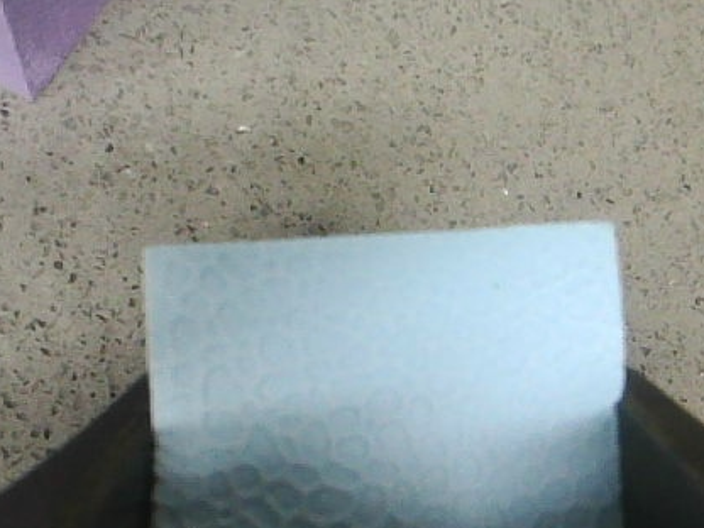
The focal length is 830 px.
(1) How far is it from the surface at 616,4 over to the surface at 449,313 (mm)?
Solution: 235
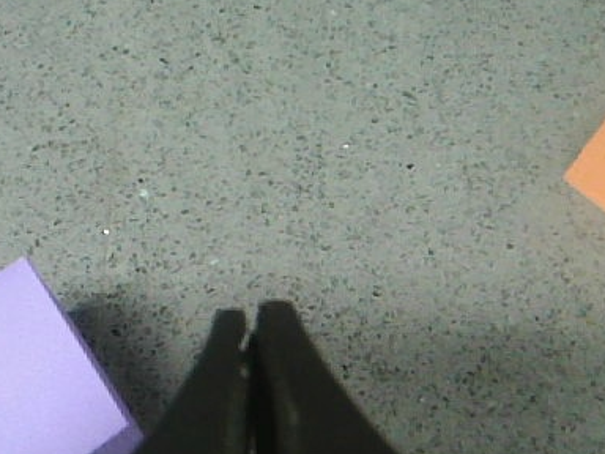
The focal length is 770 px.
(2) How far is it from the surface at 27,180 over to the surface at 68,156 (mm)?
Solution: 18
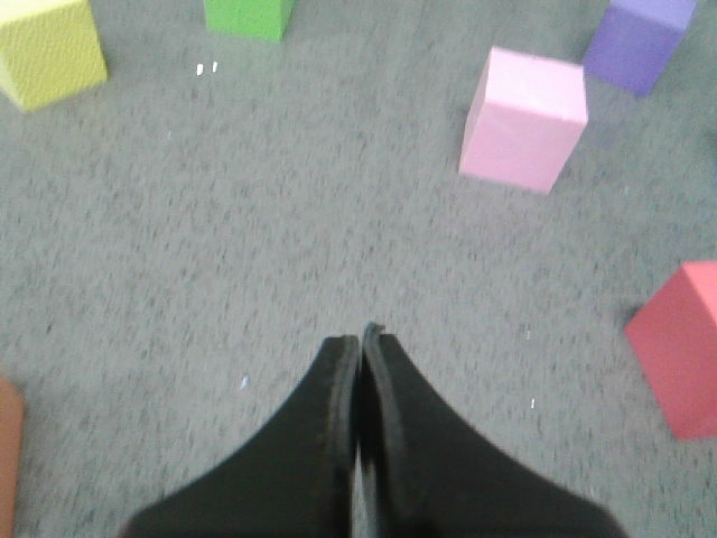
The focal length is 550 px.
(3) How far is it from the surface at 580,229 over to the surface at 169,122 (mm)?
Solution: 282
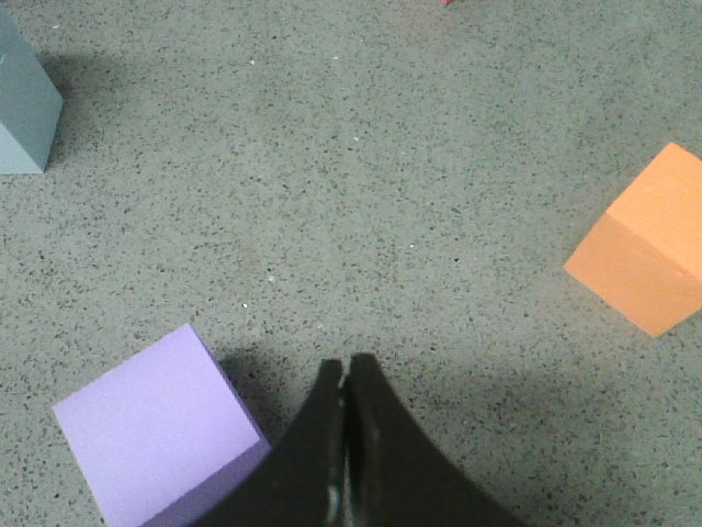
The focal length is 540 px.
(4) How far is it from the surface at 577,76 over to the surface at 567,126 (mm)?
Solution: 47
